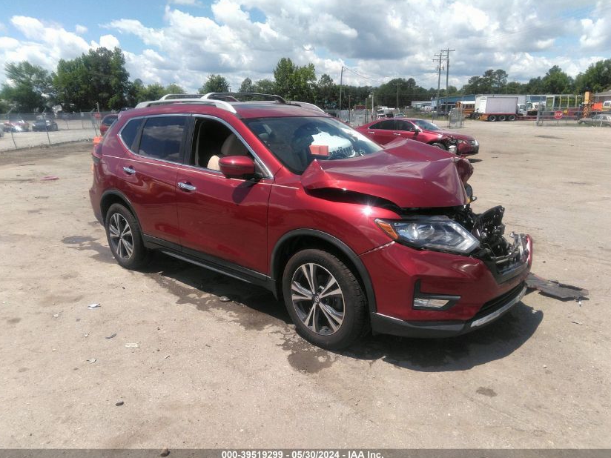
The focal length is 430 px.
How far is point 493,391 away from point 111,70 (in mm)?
86747

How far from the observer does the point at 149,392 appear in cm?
290

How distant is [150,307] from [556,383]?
3.46 m

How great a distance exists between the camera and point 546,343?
342cm

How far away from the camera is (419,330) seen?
2.90m

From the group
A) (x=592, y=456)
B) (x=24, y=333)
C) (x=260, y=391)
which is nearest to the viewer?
(x=592, y=456)

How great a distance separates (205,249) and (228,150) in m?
0.95

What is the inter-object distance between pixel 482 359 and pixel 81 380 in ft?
9.56

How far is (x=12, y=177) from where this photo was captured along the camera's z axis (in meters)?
13.0

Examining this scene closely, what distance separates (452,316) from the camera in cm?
287

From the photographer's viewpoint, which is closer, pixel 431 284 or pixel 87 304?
pixel 431 284

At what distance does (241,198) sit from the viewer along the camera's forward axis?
360 centimetres

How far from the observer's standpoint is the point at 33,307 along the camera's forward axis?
4.20 meters

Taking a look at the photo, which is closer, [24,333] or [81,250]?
[24,333]

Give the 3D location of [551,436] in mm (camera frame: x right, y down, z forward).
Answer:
(1402, 1186, 2449)

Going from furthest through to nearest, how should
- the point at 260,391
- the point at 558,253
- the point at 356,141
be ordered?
the point at 558,253 → the point at 356,141 → the point at 260,391

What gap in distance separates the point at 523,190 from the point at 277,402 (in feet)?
28.8

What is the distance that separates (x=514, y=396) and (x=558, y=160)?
15165 mm

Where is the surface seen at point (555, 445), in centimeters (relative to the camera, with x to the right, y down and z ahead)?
(139, 120, 239)

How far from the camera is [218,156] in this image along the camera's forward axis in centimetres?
411

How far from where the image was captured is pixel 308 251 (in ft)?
10.6

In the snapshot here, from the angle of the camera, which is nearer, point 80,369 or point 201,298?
point 80,369

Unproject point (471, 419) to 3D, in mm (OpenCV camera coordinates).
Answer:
(1005, 1153, 2594)
